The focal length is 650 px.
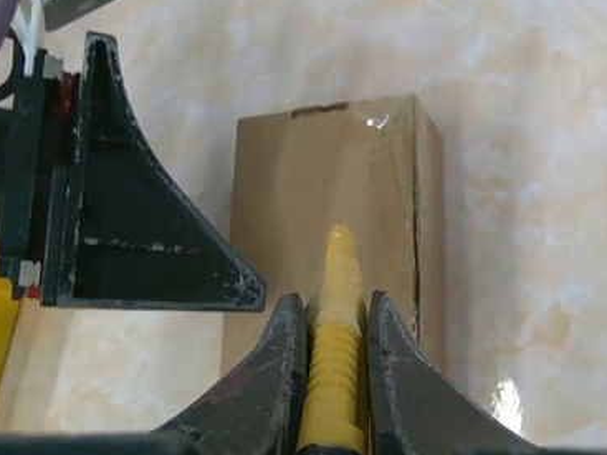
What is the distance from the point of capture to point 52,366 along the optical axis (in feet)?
1.345

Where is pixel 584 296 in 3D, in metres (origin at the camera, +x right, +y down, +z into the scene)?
(0.127, 0.031, 0.282)

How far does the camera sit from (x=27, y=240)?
0.803 ft

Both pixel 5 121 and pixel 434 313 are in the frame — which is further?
pixel 434 313

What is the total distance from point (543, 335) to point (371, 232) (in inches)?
3.65

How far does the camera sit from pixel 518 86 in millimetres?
319

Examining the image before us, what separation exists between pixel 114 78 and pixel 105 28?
0.245 meters

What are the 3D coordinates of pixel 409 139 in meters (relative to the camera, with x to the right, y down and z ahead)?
(0.047, -0.038, 0.281)

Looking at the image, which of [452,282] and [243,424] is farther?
[452,282]

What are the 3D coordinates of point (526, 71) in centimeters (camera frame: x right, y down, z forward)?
(11.3, -7.9, 31.9)

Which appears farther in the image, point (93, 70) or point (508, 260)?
point (508, 260)

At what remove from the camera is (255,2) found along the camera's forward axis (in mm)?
409

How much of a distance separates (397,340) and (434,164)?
205 millimetres

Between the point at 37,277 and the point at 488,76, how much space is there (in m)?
0.230

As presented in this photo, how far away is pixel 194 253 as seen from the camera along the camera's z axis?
0.868 ft

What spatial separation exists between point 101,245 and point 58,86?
6.5 centimetres

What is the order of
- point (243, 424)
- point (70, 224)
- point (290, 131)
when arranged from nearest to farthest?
point (243, 424) → point (70, 224) → point (290, 131)

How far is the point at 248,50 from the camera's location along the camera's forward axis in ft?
1.318

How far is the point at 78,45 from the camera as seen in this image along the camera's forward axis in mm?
474

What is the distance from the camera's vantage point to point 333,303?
133mm

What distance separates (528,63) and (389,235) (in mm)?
125

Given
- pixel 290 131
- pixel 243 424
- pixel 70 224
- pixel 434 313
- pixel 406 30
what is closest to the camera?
pixel 243 424

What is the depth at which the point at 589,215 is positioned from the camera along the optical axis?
0.289 metres
